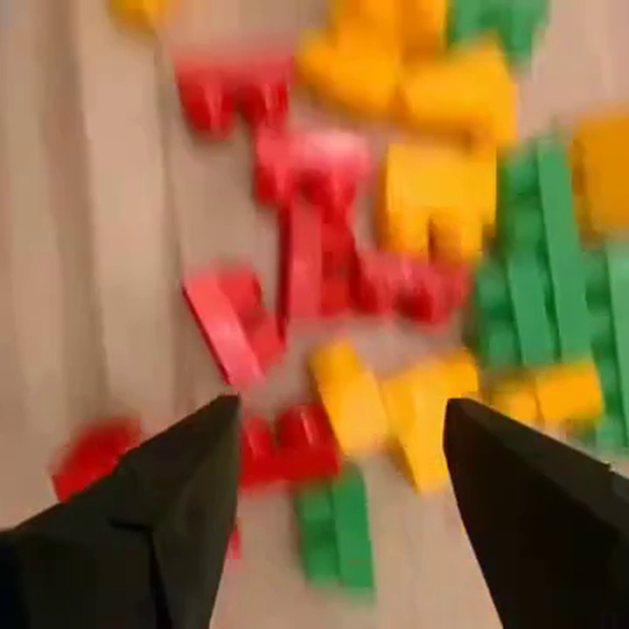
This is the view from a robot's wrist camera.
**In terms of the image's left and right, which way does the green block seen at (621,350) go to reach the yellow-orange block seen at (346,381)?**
Left

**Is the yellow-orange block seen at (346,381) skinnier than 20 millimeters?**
No

